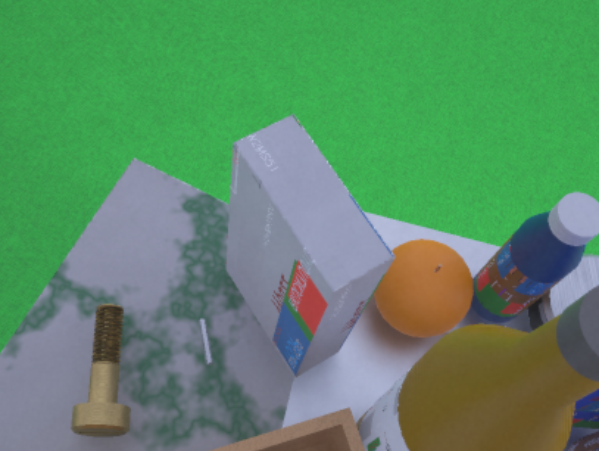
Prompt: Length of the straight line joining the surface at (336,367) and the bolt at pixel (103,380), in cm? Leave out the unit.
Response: 16.6

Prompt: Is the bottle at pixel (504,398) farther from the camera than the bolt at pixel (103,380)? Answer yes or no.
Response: No.

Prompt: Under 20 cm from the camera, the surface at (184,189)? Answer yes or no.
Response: No.

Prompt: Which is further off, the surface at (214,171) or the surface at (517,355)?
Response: surface at (214,171)

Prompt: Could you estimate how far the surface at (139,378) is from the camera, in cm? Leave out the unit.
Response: 50.9

